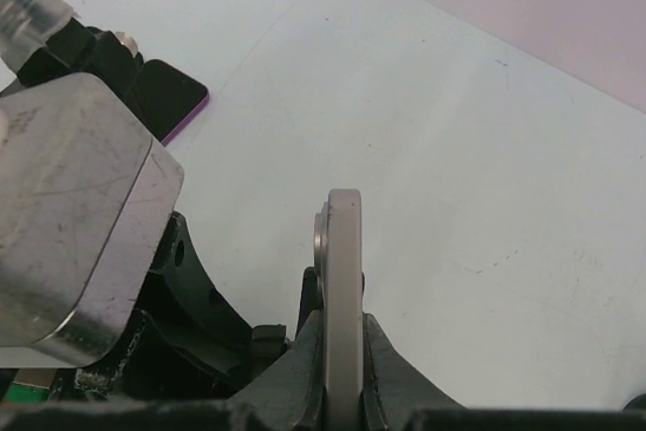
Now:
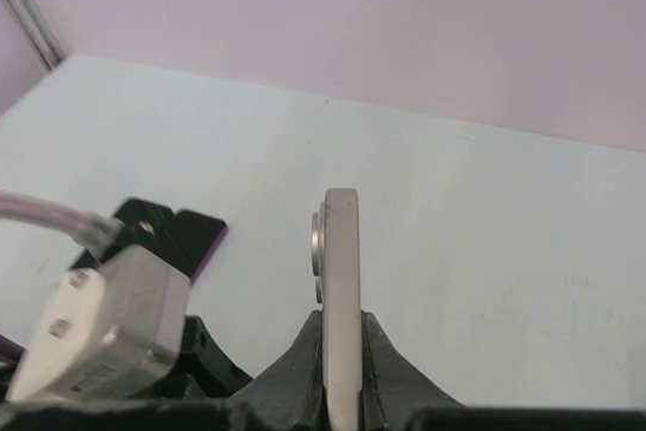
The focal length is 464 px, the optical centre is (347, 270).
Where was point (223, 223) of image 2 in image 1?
[205, 90]
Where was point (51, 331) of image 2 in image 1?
moved
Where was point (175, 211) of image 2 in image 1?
[146, 59]
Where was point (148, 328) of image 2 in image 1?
moved
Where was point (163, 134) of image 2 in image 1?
out of view
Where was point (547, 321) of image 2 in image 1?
[546, 293]
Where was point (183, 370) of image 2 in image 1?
moved
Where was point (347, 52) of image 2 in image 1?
out of view
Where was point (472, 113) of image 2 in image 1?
[520, 38]
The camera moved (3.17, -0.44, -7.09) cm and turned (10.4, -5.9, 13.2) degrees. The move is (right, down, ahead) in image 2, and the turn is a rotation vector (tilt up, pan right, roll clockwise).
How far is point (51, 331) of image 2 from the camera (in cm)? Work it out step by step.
In image 1: it moved, so can't triangulate
Depth by eye ~ 15.2 cm
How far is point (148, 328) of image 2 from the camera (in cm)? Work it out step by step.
In image 1: it moved, so can't triangulate
Depth by eye ~ 15.1 cm
